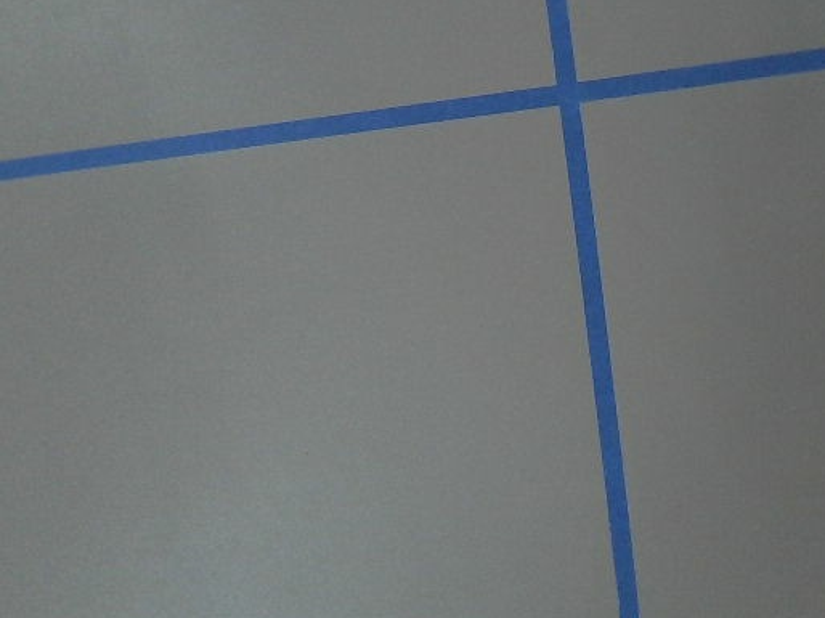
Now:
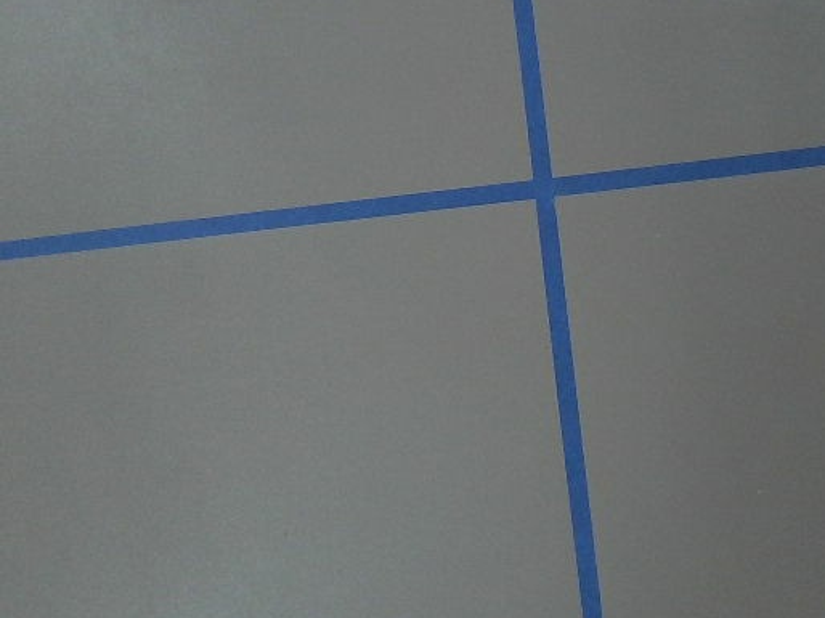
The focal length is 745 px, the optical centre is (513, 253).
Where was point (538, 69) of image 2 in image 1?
out of view
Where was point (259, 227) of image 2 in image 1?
[267, 141]
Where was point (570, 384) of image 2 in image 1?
[598, 299]
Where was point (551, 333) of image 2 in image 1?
[577, 247]
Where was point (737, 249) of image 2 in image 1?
[772, 155]
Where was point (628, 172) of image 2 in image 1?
[657, 75]
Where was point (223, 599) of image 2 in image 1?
[248, 522]
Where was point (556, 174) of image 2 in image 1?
[580, 78]
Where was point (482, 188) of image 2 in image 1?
[502, 95]
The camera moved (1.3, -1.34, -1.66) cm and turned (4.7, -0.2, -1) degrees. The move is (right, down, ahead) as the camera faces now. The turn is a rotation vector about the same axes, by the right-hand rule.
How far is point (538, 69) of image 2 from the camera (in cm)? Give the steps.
In image 1: out of view, so can't triangulate
Estimated depth ≈ 39.0 cm
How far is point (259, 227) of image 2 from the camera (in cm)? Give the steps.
In image 1: (267, 141)
Lens distortion: small
Corrected for the turn = (267, 141) rotated by (-4.7, 0.2, 1) degrees = (274, 199)
Shift in y = 199 − 227 = -28 px
Pixels from centre = 199 − 253 = -54 px
Depth = (focal length × move down − pixels from centre × move ahead) / shift = (745 × (-1.34) − (-54) × (-1.66)) / (-28) = (-998.3 − 89.64) / (-28) = -1087.94 / (-28) = 38.9 cm
